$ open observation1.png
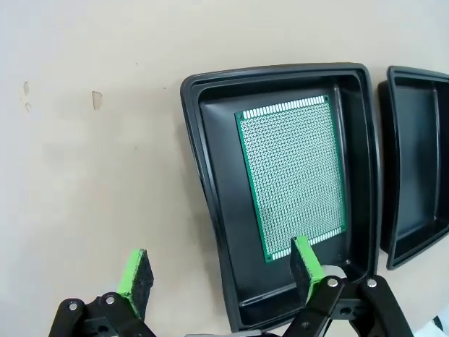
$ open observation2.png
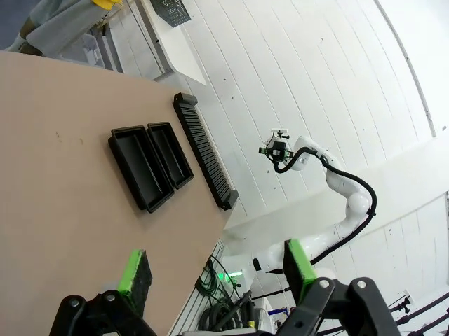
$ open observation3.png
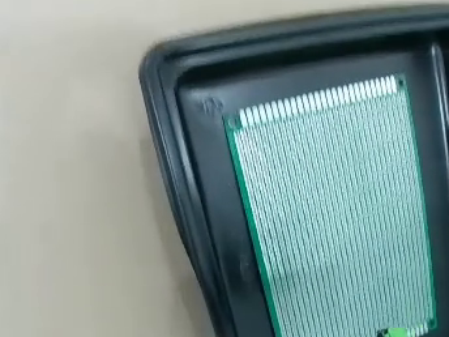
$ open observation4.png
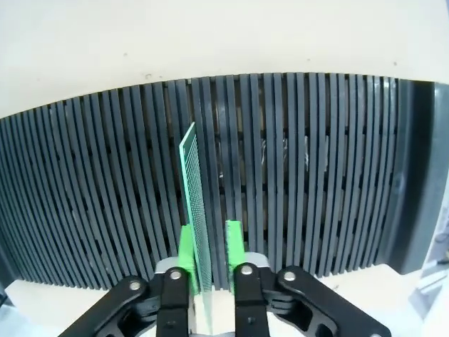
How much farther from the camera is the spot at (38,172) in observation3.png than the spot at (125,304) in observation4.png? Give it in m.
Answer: 0.069 m.
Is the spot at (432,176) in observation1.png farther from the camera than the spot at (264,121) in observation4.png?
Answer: Yes.
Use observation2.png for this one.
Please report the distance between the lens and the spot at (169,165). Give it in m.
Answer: 0.711 m.
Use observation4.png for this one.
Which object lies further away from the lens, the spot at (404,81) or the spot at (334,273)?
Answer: The spot at (334,273).
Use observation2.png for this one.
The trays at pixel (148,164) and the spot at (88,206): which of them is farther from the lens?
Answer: The trays at pixel (148,164).
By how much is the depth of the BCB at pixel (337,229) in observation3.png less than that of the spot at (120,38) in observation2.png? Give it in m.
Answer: 1.959 m.
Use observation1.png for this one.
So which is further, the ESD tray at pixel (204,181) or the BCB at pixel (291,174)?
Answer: The BCB.
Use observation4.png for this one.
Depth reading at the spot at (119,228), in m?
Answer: 0.193 m.
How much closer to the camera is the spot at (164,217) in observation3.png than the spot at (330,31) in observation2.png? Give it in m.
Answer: 1.561 m.
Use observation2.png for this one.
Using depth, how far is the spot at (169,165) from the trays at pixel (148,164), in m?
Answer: 0.110 m.
